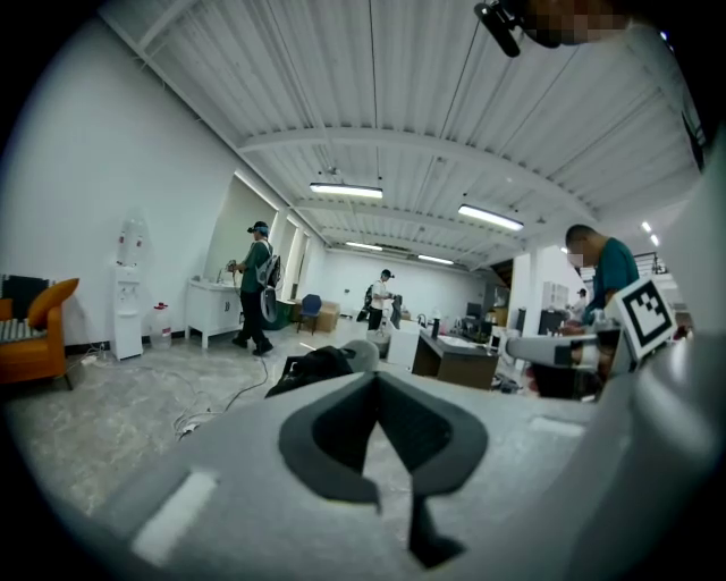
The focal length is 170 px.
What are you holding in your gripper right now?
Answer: My gripper isn't holding anything.
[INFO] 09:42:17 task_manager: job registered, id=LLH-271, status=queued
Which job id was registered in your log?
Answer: The registered job id is LLH-271.
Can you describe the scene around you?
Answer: I'm in a large white room with a corrugated ceiling, long lights and a shiny grey floor. Several people are standing around the room, some wearing caps and backpacks. There's an orange armchair and a water dispenser on the left, and desks and other furniture toward the back and right.
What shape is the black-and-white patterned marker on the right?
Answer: It's square.
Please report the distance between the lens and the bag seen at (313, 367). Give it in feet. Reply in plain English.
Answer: The distance between the lens and the bag seen at (313, 367) is 2.0 ft.
